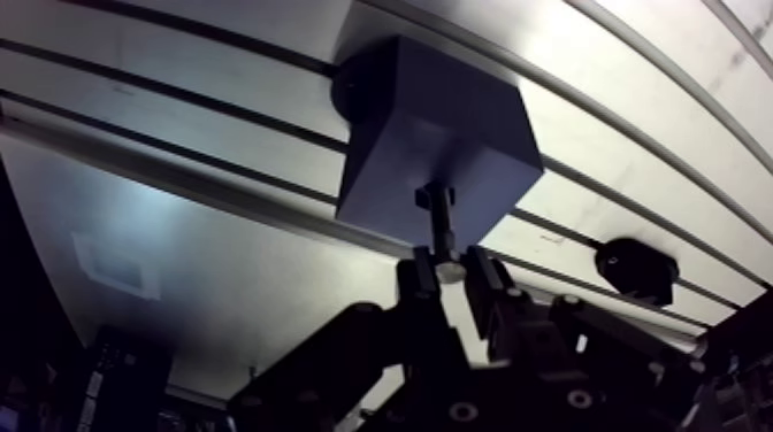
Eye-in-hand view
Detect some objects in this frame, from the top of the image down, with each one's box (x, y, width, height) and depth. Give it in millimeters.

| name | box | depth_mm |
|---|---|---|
| dark gray box | [332, 37, 211, 211] | 172 |
| black plastic part | [418, 182, 41, 81] | 194 |
| black plastic part | [595, 238, 84, 69] | 315 |

